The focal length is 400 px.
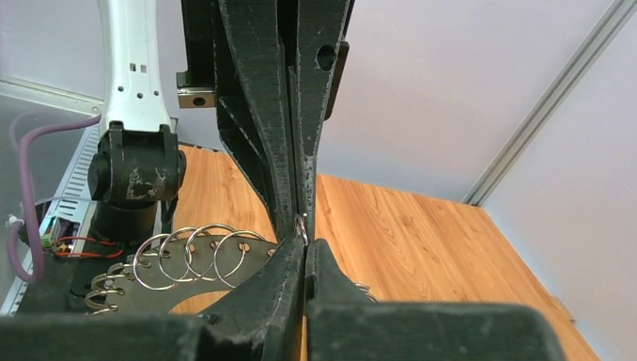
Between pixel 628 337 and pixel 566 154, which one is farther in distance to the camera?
pixel 566 154

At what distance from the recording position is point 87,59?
25.62 inches

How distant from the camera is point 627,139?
0.71m

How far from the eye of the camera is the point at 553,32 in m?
0.79

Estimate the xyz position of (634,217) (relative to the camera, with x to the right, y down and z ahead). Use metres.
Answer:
(0.542, 0.064, 0.676)

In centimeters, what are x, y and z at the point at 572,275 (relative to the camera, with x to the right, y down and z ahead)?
(48.5, 18.2, 75.1)

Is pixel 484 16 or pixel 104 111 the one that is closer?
pixel 104 111

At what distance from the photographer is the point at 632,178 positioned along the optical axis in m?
0.69

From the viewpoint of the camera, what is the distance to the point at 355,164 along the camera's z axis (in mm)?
874

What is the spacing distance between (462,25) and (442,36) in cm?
4.1

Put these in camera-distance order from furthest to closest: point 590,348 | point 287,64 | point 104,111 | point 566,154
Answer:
point 566,154 → point 590,348 → point 104,111 → point 287,64

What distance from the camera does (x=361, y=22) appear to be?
0.70 m

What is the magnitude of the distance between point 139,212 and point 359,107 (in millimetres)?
482

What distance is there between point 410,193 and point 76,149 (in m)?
0.63

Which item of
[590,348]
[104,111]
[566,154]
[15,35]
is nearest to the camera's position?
[104,111]

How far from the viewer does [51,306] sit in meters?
0.38

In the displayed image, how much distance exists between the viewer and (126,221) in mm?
446

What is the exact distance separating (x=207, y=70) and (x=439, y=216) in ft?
2.41

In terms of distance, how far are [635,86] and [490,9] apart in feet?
0.97

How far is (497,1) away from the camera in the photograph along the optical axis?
72.8cm

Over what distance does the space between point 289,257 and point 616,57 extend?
90.5 cm

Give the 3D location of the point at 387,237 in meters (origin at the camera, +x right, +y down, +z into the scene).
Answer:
(0.121, 0.100, 0.705)

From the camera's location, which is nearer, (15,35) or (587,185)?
(15,35)
